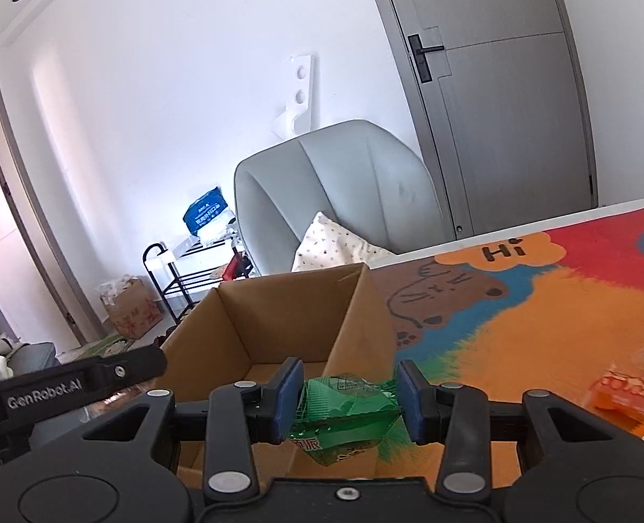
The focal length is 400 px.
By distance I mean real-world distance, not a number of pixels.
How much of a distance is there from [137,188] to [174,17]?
1.00m

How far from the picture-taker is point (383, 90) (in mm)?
1697

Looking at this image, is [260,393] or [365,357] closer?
[260,393]

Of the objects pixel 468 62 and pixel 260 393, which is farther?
pixel 468 62

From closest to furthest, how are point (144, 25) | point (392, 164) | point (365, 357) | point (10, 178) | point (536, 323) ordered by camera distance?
point (365, 357) < point (536, 323) < point (392, 164) < point (144, 25) < point (10, 178)

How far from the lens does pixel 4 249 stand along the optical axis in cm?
227.8

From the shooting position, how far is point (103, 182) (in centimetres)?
220.8

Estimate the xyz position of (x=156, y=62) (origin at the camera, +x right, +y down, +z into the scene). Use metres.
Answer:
(-0.892, -1.055, 1.817)

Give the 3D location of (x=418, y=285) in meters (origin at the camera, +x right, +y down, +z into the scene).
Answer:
(0.111, 0.028, 0.453)

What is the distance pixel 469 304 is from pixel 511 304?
44 millimetres

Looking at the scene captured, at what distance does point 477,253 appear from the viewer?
47.1 cm

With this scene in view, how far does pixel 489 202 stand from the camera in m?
1.83

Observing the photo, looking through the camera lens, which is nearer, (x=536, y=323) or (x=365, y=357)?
(x=365, y=357)

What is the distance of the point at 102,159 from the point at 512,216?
2.35m

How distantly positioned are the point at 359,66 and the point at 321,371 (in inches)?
64.88

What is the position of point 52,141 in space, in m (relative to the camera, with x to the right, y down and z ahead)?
(-1.806, -0.800, 2.147)

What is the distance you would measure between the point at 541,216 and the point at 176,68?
2024 mm

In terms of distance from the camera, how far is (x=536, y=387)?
0.855 ft

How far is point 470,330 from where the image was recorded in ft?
1.15

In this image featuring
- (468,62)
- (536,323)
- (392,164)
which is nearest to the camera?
(536,323)

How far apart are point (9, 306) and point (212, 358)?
327.1cm

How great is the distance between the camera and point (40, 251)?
226.4 centimetres

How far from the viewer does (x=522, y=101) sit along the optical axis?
5.182 ft
